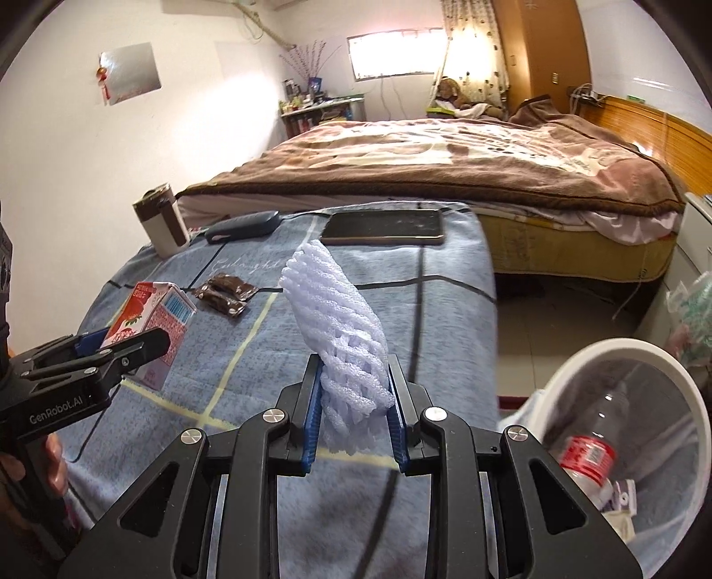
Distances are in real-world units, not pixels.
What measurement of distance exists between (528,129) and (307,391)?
1848mm

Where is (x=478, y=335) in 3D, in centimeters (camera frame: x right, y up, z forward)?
(10.3, -3.1, 20.0)

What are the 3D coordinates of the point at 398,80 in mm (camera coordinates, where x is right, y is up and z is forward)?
(472, 2056, 1993)

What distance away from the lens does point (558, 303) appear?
0.779 meters

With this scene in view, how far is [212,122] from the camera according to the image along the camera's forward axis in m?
1.444

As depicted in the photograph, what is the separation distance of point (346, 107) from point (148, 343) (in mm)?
2596

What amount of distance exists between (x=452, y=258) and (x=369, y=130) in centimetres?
143.2

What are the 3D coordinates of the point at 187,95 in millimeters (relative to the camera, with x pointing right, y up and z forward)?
(-1028, 1285, 1171)

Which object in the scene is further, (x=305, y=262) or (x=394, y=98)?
(x=394, y=98)

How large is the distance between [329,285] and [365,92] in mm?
2853

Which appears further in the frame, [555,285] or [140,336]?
[555,285]

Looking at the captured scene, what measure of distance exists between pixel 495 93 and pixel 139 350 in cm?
284.4

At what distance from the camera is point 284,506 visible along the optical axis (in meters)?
0.128

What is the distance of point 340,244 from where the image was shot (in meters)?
0.341

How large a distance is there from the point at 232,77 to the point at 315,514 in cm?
240.9

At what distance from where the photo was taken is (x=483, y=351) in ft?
0.623

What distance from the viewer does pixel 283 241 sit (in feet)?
1.245

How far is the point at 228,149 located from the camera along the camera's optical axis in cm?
166.5

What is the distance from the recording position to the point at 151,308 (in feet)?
0.497

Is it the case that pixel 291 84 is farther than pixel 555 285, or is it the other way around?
pixel 291 84

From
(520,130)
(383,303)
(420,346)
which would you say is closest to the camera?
(420,346)

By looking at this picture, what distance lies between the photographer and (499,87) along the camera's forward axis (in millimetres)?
1642

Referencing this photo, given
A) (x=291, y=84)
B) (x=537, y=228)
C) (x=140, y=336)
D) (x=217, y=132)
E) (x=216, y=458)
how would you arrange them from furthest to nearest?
(x=291, y=84) > (x=217, y=132) > (x=537, y=228) > (x=140, y=336) > (x=216, y=458)
